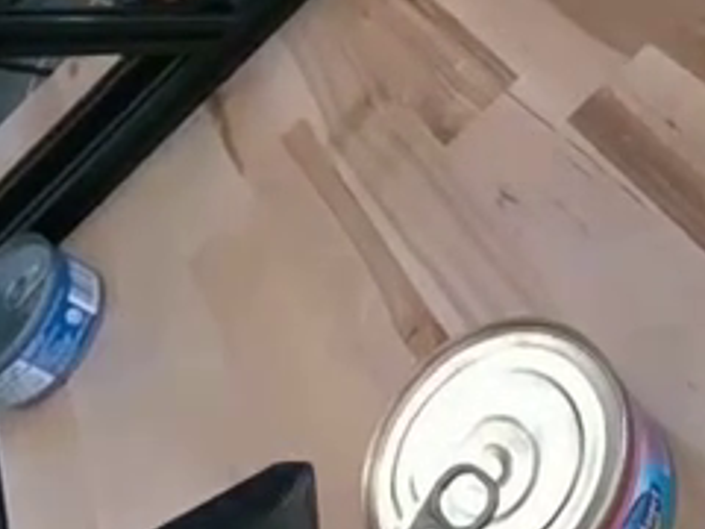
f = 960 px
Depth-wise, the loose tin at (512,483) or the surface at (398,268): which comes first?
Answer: the loose tin at (512,483)
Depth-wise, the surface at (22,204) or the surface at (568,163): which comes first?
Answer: the surface at (568,163)
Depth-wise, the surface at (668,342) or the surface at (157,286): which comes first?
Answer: the surface at (668,342)
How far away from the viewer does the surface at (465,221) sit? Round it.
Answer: 15 inches
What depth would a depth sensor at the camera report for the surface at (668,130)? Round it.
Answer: 13 inches
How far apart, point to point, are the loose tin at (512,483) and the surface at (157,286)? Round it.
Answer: 11 inches
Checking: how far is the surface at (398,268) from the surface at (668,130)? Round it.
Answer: 5 inches
